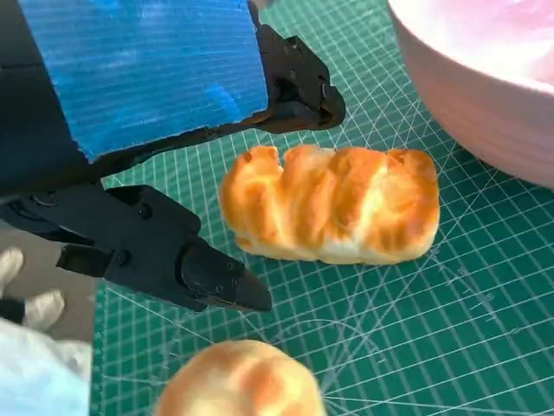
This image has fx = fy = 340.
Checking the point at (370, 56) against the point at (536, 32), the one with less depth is the point at (536, 32).
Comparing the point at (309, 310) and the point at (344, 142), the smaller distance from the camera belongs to the point at (309, 310).
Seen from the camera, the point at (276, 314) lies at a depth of 0.183 m.
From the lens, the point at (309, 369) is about 0.164 m away.
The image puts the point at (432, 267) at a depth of 0.171 m.
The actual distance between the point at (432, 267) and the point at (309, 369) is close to 0.080 m.
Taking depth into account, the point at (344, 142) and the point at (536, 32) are 0.140 m apart.
